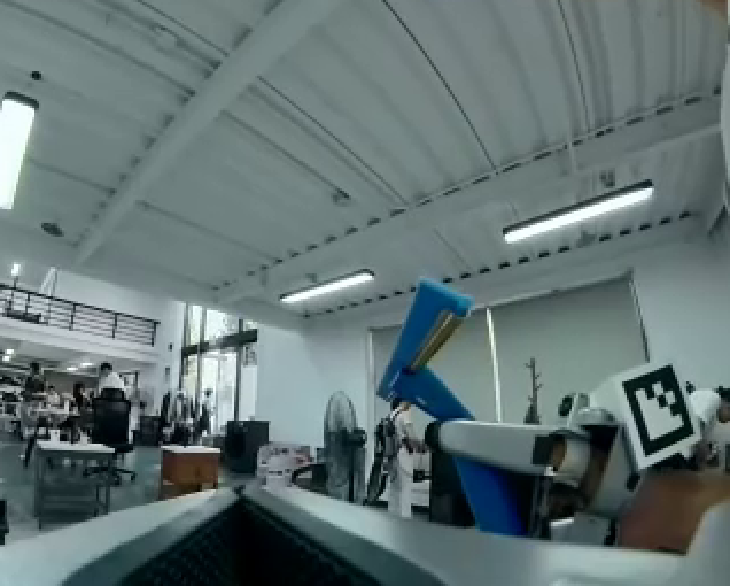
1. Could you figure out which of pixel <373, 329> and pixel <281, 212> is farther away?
pixel <373, 329>
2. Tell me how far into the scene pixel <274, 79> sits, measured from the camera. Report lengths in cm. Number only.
173
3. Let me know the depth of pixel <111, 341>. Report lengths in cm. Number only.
430
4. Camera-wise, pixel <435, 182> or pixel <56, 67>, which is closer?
pixel <56, 67>
